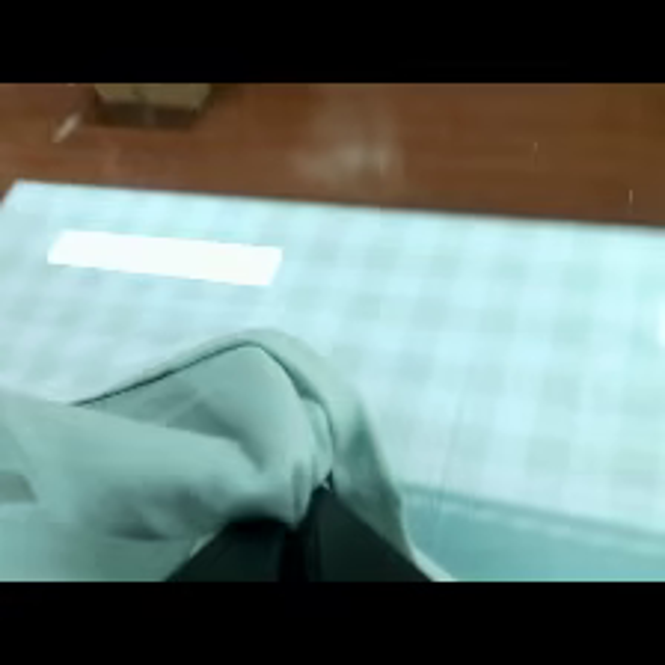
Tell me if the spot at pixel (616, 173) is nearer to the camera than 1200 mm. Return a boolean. true
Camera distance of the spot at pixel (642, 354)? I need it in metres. 0.68 m
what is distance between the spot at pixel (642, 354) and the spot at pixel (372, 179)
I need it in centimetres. 39 cm
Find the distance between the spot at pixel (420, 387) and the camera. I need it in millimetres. 725 mm
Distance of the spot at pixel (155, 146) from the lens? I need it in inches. 40 in
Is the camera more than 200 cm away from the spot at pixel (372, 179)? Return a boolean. false
